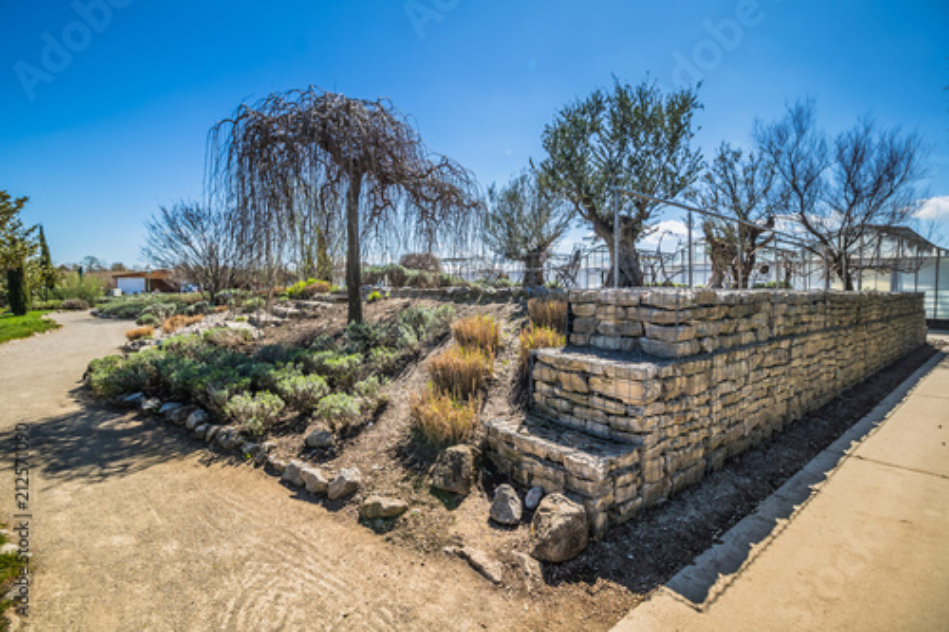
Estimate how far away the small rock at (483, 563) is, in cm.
252.1
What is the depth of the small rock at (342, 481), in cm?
336.1
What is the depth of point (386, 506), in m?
3.054
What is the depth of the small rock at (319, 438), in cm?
405.1
